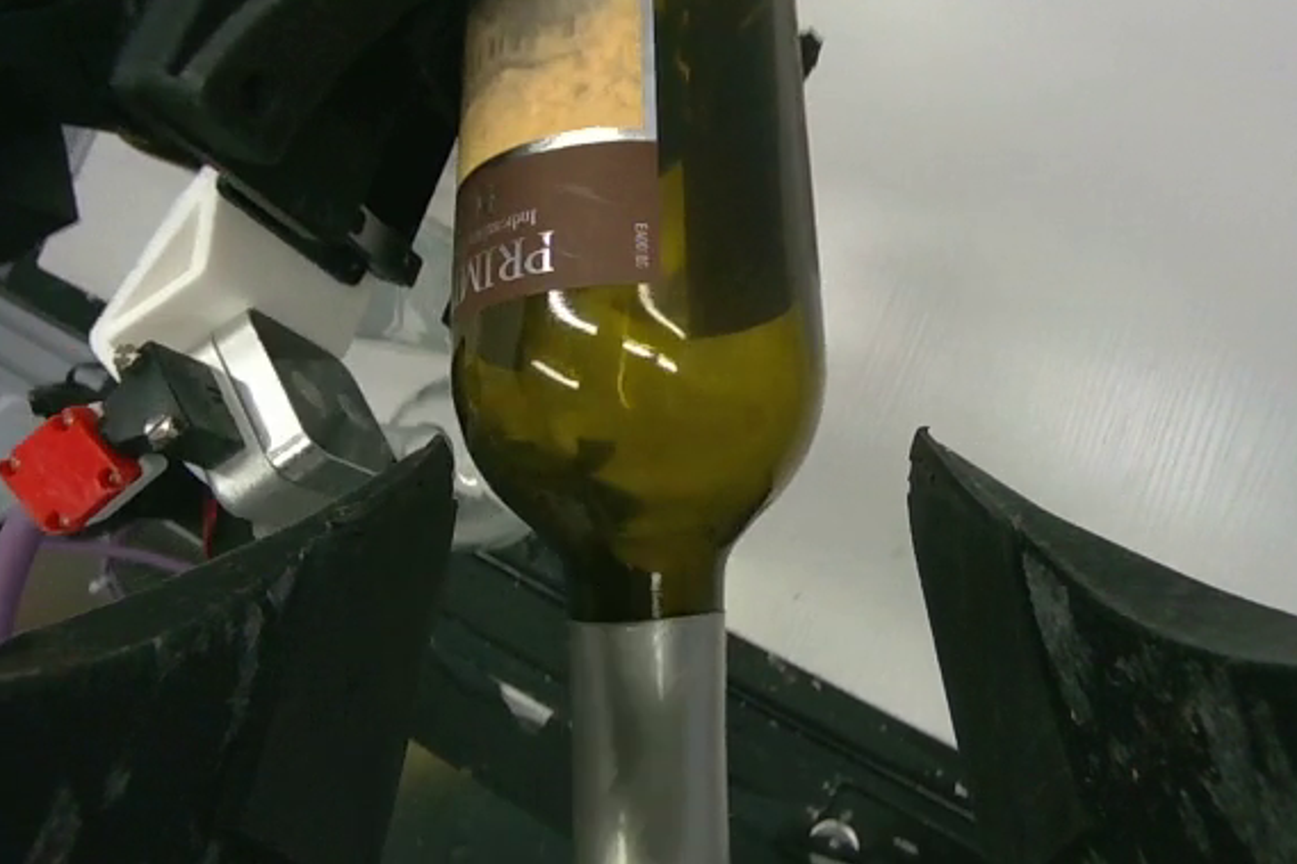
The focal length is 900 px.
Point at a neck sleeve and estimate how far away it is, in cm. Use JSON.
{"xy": [646, 746], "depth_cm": 14.6}
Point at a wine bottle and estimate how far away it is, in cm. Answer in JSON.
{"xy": [707, 199], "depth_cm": 15.8}
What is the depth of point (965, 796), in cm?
50.0
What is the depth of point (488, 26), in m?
0.17
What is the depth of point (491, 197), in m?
0.16
